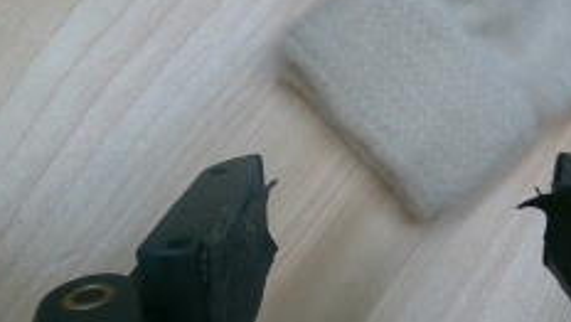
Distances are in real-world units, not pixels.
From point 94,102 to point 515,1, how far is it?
13.6 cm

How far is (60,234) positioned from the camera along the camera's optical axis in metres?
0.16

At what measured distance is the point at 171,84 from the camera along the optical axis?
0.18 metres

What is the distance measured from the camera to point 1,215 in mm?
162

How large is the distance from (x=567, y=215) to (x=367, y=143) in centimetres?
7.3

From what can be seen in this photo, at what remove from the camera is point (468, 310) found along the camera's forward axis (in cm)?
15.7

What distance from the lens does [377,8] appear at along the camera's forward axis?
0.17 m

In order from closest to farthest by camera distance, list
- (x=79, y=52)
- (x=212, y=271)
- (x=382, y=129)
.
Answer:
(x=212, y=271) < (x=382, y=129) < (x=79, y=52)

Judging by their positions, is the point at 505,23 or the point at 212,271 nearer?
the point at 212,271

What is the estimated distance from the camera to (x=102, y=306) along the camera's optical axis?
74 millimetres

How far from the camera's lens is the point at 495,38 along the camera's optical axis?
6.65 inches

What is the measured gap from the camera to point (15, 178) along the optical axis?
165mm

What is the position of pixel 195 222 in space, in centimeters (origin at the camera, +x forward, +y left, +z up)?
(8.5, 1.3, -1.0)

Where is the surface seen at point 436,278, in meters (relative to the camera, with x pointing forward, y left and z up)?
(0.160, -0.047, -0.037)

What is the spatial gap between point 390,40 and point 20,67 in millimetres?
111

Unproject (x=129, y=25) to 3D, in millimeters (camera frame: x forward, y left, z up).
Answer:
(182, 48, 42)

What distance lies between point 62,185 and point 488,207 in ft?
0.42

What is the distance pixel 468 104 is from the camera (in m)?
0.16

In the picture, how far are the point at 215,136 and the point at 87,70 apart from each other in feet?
0.14

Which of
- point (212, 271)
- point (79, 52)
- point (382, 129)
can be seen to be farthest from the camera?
point (79, 52)

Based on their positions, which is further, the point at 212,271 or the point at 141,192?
the point at 141,192

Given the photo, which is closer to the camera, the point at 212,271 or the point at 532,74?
the point at 212,271

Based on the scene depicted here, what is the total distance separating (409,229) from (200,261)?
0.333ft
